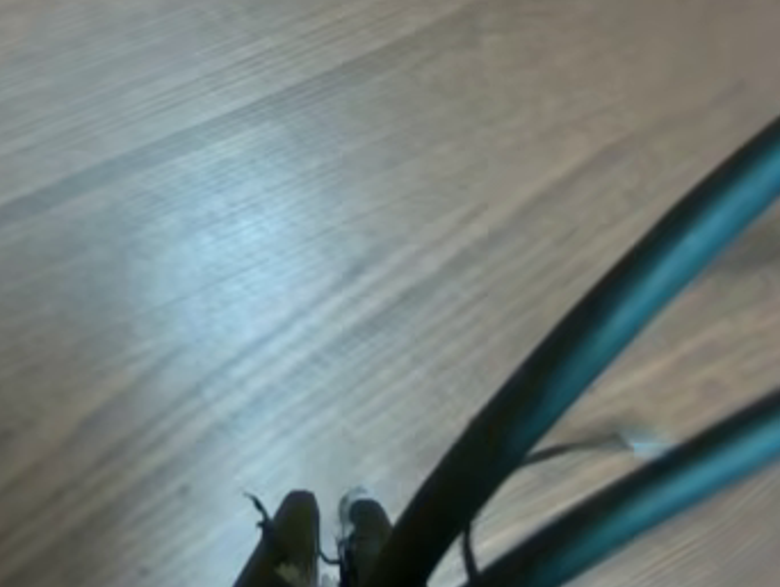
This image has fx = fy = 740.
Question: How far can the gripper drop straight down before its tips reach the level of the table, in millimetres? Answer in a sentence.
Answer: The tips are 260 mm up.

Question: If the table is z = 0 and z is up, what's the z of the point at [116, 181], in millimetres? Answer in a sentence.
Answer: It's 0 mm up.

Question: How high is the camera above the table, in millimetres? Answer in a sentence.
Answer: The camera is at 356 mm.

